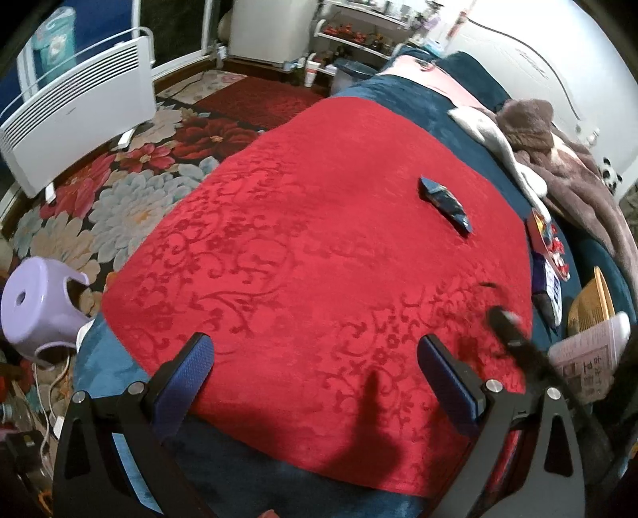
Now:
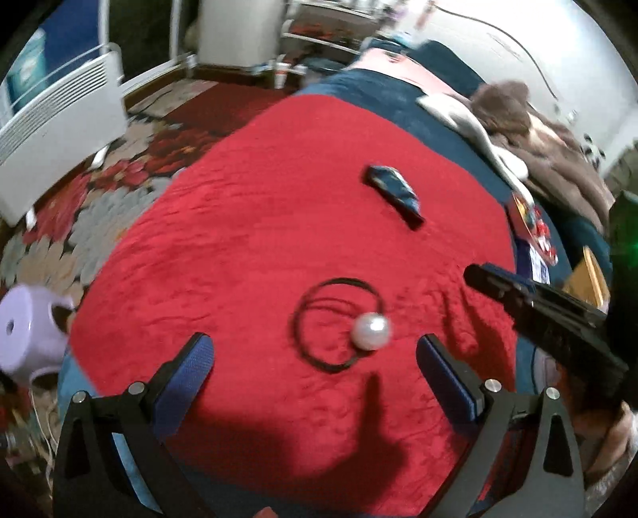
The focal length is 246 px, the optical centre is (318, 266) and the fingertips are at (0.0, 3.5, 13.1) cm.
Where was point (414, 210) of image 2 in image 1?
[463, 225]
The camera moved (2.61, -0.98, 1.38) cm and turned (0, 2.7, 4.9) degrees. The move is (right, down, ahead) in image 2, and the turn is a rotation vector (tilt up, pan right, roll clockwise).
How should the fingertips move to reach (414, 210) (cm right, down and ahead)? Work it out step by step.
In image 1: (463, 225)
Lens distortion: too large to triangulate
Depth by eye: about 21.2 cm
Right of the camera: about 8.9 cm
Down from the camera: about -5.2 cm
Offset = (right, down, depth) - fingertips = (8.9, -5.2, 21.2) - (0.0, 3.5, 13.1) = (8.9, -8.7, 8.1) cm
If I closed now, would that point be between the fingertips? no
